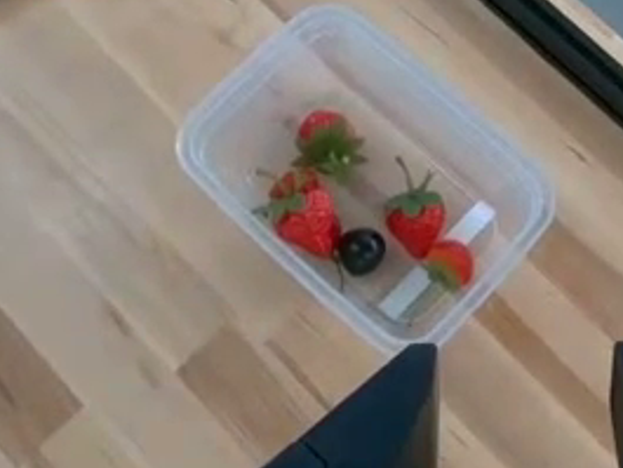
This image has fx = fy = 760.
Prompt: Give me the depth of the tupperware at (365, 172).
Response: 0.443 m or so.

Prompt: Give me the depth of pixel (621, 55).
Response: 0.441 m or so.

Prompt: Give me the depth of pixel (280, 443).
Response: 0.405 m or so.

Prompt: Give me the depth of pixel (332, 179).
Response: 0.444 m or so.

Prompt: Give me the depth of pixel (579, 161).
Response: 0.426 m or so.

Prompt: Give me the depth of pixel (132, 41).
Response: 0.495 m or so.

